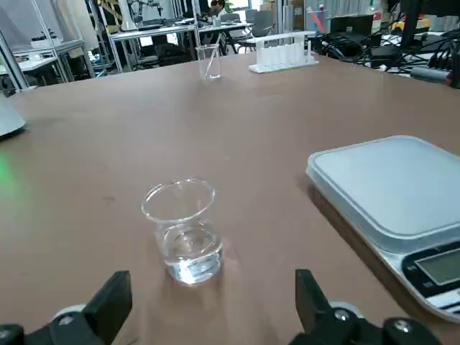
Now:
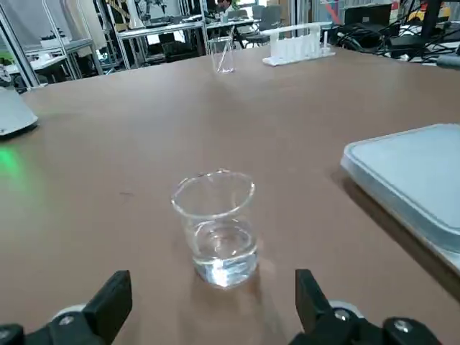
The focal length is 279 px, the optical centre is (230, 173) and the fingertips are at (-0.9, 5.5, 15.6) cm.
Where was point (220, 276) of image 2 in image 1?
[186, 275]
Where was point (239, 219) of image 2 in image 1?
[205, 222]
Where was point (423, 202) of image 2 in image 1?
[370, 210]
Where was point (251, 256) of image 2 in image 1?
[215, 256]
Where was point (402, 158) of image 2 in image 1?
[359, 168]
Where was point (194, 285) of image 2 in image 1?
[164, 284]
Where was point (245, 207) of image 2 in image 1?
[208, 211]
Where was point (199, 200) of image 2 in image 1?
[168, 206]
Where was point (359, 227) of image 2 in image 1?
[316, 231]
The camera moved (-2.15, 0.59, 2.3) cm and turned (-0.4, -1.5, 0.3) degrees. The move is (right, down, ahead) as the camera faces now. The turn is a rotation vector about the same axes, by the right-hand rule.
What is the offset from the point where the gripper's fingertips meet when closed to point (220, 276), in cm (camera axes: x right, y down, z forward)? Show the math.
Match in image 1: (186, 275)
Lens distortion: small
Corrected for the turn = (186, 275) rotated by (0.4, 1.5, -0.3) degrees = (194, 273)
Disparity in x = 194 - 220 = -26 px
Pixels from centre = 194 - 230 = -36 px
Depth = (focal length * move right - pixels from centre * move ahead) / disparity = (279 * (-2.15) - (-36) * 2.3) / (-26) = (-599.85 - (-82.8)) / (-26) = -517.05 / (-26) = 19.9 cm
Right of the camera = (x - centre x) * depth / focal length = (220 - 230) * 19.9 / 279 = -0.7 cm
Down from the camera = (y - centre y) * depth / focal length = (276 - 173) * 19.9 / 279 = 7.3 cm
Offset = (right, down, depth) - fingertips = (-0.7, 7.3, 19.9) - (-0.9, 5.5, 15.6) = (0.2, 1.8, 4.3) cm
Would closing now pinch that exact spot? no
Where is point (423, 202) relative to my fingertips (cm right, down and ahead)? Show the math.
Match in image 1: (370, 210)
Lens distortion: small
Corrected for the turn = (370, 210) rotated by (0.4, 1.5, -0.3) degrees = (379, 208)
Disparity in x = 379 - 423 = -44 px
Pixels from centre = 379 - 230 = 149 px
Depth = (focal length * move right - pixels from centre * move ahead) / disparity = (279 * (-2.15) - 149 * 2.3) / (-44) = (-599.85 - 342.7) / (-44) = -942.55 / (-44) = 21.4 cm
Right of the camera = (x - centre x) * depth / focal length = (423 - 230) * 21.4 / 279 = 14.8 cm
Down from the camera = (y - centre y) * depth / focal length = (202 - 173) * 21.4 / 279 = 2.2 cm
Offset = (right, down, depth) - fingertips = (14.8, 2.2, 21.4) - (-0.9, 5.5, 15.6) = (15.7, -3.3, 5.8) cm
Would closing now pinch that exact spot? no
